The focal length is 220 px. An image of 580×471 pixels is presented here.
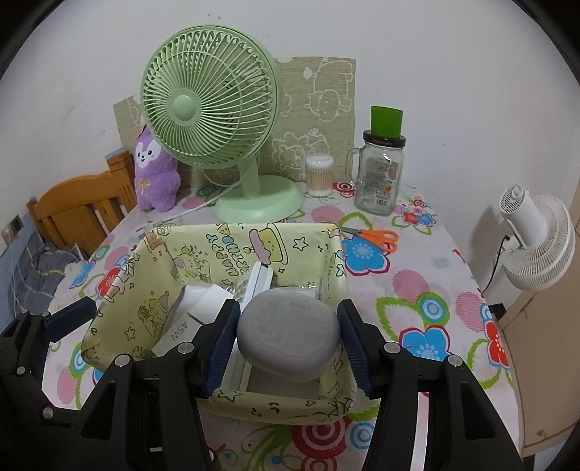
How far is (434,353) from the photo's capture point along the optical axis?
0.180 meters

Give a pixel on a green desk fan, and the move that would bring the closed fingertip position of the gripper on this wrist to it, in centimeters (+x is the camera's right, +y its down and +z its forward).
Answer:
[210, 109], offset (-9.1, -19.8, 8.2)

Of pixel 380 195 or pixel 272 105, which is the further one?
pixel 380 195

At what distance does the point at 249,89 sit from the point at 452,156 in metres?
0.491

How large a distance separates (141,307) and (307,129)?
43.1cm

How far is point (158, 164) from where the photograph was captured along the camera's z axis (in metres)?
0.389

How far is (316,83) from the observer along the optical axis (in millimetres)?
351

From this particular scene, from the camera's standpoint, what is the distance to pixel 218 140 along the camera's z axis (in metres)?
0.245

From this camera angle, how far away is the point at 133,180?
0.479 meters

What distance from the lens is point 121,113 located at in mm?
378

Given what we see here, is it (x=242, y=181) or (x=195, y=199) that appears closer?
(x=242, y=181)

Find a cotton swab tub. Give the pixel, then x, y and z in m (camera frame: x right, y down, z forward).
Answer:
(319, 176), at (0.059, -0.136, 0.405)

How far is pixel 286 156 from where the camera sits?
464mm

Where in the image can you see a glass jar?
(381, 178)

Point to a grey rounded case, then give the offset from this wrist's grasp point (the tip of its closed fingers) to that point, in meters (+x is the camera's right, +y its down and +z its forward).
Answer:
[288,332], offset (-0.001, 0.002, -0.031)

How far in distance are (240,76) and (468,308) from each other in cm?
39.1

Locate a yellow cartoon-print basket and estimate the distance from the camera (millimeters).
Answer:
[145, 283], 191 millimeters

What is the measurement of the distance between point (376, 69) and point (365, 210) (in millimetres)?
300

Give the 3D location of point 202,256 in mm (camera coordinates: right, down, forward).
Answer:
(-90, 8, 222)

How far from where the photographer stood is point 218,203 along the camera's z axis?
16.12 inches

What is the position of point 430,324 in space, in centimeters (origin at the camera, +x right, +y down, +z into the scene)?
(16.3, 8.7, 20.7)

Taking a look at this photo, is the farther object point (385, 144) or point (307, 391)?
point (385, 144)
